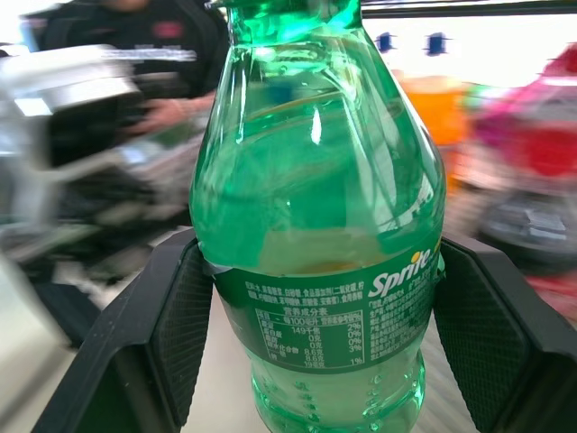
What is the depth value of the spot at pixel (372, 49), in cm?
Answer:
7.0 cm, roughly.
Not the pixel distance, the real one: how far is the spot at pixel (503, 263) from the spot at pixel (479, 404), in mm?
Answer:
Straight line: 28 mm.
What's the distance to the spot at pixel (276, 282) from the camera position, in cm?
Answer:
Somewhere near 6.5 cm.
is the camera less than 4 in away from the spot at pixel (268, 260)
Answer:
yep
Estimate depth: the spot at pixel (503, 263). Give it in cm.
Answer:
Around 7.1 cm.
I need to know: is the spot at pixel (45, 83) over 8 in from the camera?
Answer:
nope
